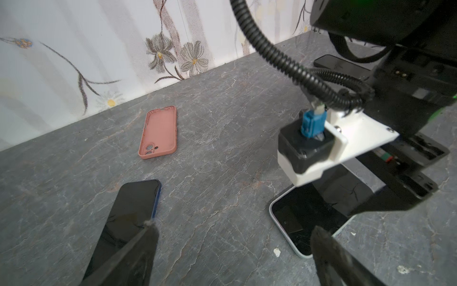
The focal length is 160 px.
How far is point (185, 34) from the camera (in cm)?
49.7
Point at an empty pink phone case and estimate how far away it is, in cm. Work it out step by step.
Pixel: (158, 132)
Edges: (142, 132), (177, 132)
Span in the image = 177 - 142 = 35 px
True span: about 8.5 cm
Depth = focal length * true span / span in the image = 160 * 8.5 / 35 = 38.9 cm
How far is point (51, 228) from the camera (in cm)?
25.6
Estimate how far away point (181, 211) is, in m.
0.25
